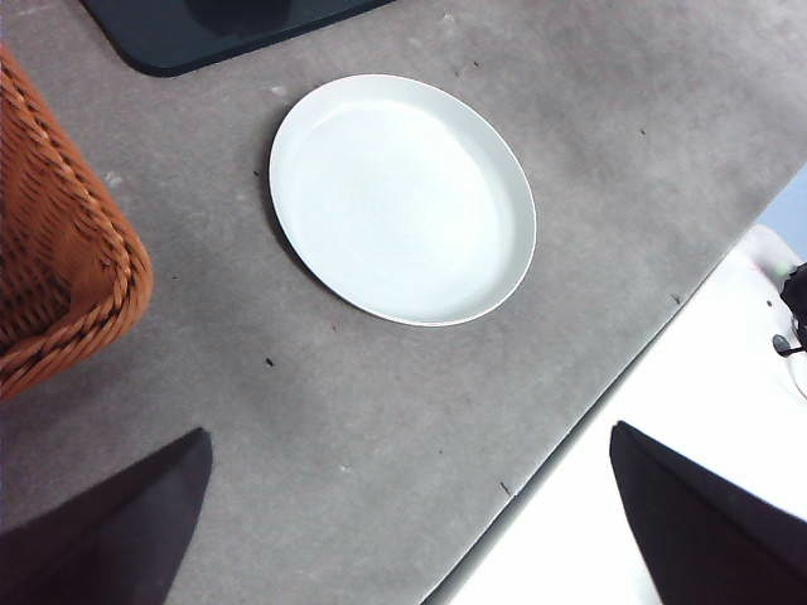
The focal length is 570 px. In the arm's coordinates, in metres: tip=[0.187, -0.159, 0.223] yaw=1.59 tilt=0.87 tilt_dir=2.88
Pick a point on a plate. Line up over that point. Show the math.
Plate: at (400, 199)
Where the gripper would land: (295, 531)
Error right in the picture ≈ 0.051 m
Error up in the picture ≈ 0.211 m
Picture right, in the arm's axes = (cos(yaw), sin(yaw)) = (cos(1.59), sin(1.59)) = (-0.019, 1.000)
Picture up, in the arm's axes = (-sin(yaw), cos(yaw)) = (-1.000, -0.019)
Move = error right × picture right + error up × picture up = 0.051 × (-0.019, 1.000) + 0.211 × (-1.000, -0.019) = (-0.212, 0.047) m
Goal = tip + move = (0.187, -0.159) + (-0.212, 0.047) = (-0.025, -0.112) m
Length of the move = √((-0.212)² + 0.047²) = 0.217 m
Already lined up (within 0.02 m)? 0.217 ≥ 0.02, so no
